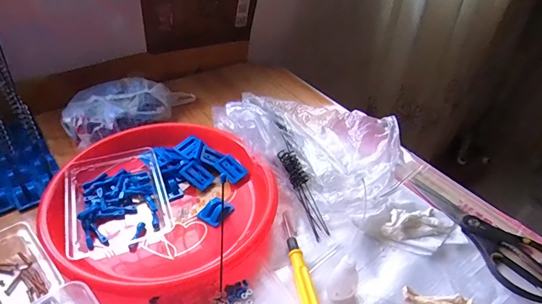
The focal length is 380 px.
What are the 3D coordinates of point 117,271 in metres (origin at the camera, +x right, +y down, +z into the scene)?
(-0.177, 0.138, 0.433)

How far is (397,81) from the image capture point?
155.0 cm

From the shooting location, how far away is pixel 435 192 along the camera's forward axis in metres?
0.582

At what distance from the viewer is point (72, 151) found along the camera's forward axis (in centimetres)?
62.6

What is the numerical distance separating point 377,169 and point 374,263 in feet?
0.441

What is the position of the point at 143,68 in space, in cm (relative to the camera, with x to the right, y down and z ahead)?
(-26.6, -17.3, 78.1)

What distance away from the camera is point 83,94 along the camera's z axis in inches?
25.64

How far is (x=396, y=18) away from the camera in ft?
4.025

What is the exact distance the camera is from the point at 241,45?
88.2cm

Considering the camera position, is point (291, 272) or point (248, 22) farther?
point (248, 22)

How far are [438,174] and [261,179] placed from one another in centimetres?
29.3

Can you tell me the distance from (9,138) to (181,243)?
0.308 metres

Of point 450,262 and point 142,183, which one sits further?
point 142,183

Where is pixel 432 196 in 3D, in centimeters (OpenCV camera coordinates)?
(24.3, 6.7, 57.4)

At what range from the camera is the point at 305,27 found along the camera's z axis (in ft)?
4.178

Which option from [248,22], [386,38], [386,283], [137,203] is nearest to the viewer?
[386,283]

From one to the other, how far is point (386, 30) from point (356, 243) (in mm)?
981

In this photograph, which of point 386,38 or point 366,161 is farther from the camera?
point 386,38

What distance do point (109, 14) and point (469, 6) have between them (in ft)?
3.769

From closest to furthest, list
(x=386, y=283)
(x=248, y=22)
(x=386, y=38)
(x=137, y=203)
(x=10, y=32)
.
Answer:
(x=386, y=283), (x=137, y=203), (x=10, y=32), (x=248, y=22), (x=386, y=38)

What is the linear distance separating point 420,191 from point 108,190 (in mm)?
464

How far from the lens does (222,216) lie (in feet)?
1.673

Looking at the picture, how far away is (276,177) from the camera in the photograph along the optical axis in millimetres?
545
